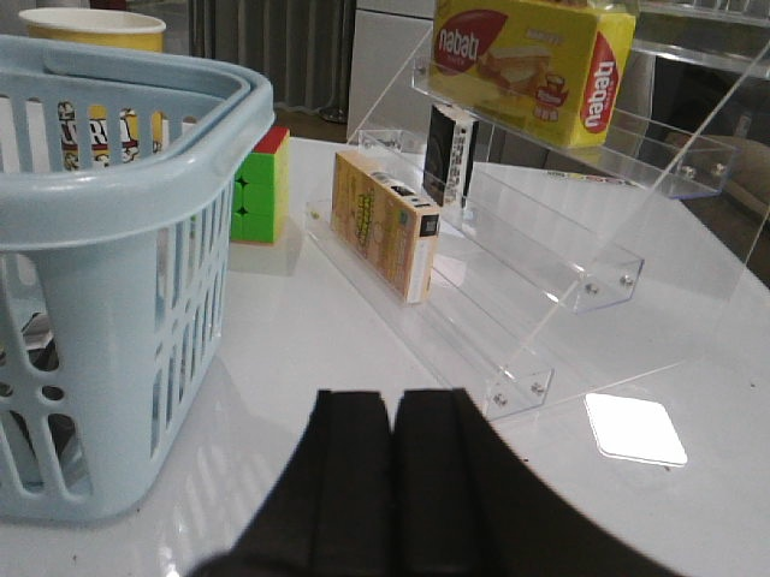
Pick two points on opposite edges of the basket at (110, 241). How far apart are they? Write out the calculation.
True size ≈ 25.5 cm
Edge pixels: (137, 51), (137, 501)
Size in the image = 501 − 51 = 450 px
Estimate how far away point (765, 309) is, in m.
0.57
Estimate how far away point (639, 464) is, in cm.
36.3
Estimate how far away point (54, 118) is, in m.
0.37
